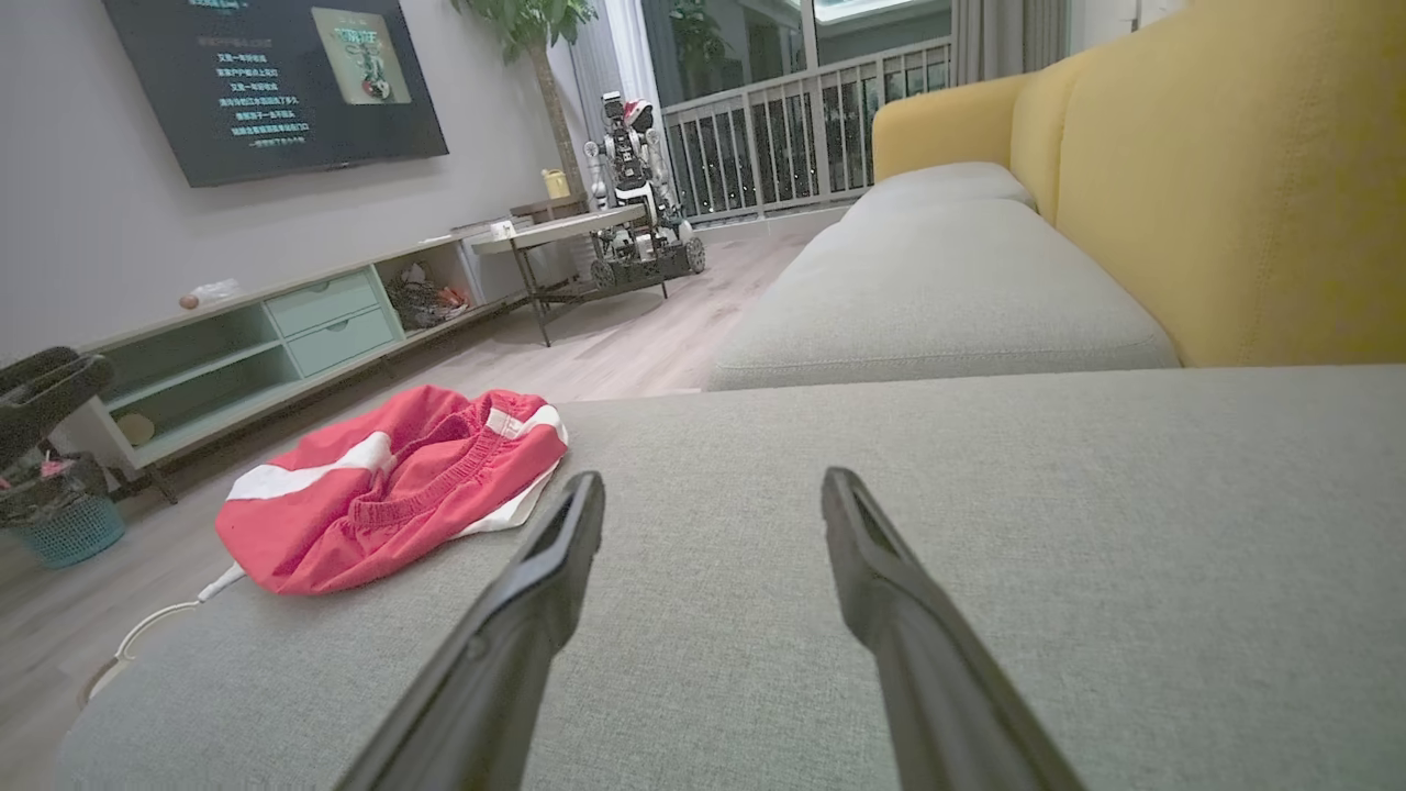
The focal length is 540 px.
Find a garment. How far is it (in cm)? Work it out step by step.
Pixel: (385, 485)
Endpoints: (227, 549), (561, 420)
Apparent size = √((561 − 227)² + (549 − 420)²) = 358 px
Actual size ≈ 28.3 cm
Distance = focal length × actual size / apparent size = 540 × 28.3 / 358 = 42.7 cm
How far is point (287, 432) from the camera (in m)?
2.054
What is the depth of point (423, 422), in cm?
49.9
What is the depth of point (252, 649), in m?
0.346
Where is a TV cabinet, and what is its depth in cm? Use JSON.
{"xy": [276, 341], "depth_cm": 191.0}
